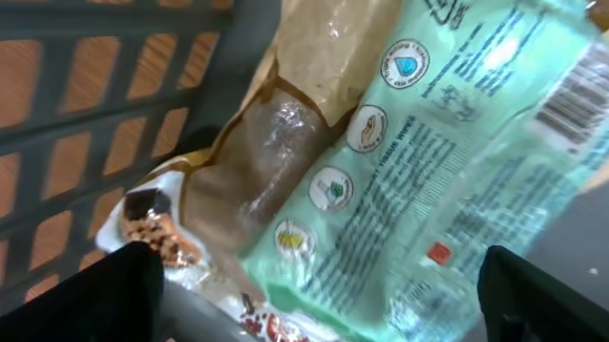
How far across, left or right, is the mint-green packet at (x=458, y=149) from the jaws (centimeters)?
4.0 cm to the right

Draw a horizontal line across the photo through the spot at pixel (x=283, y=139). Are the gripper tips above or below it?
below

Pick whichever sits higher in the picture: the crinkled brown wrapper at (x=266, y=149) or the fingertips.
the crinkled brown wrapper at (x=266, y=149)

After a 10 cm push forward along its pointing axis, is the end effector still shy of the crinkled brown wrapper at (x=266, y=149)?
no

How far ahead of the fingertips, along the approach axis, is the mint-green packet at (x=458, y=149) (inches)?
about 0.9 in

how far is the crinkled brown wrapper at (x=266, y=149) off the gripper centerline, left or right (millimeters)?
16 mm to the left

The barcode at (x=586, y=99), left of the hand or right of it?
right

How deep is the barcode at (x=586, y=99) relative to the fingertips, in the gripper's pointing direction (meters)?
about 0.024 m

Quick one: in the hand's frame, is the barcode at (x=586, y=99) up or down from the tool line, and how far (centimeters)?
3.3 cm up

